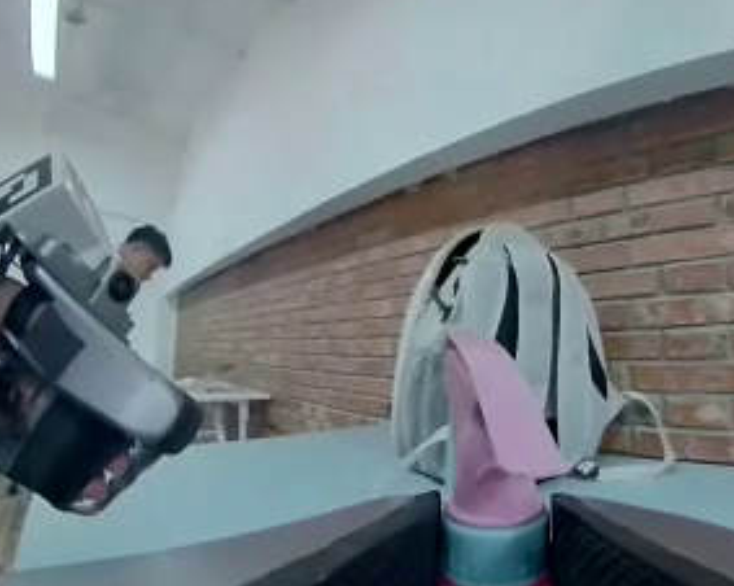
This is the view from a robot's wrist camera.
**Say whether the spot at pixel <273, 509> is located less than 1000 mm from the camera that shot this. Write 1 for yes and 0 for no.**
1

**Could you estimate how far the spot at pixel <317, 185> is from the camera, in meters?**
1.405 m from the camera.

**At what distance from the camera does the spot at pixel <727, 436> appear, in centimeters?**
42.9 cm from the camera.

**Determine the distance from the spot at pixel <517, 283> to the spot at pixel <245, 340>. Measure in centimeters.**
I get 192.4 cm.

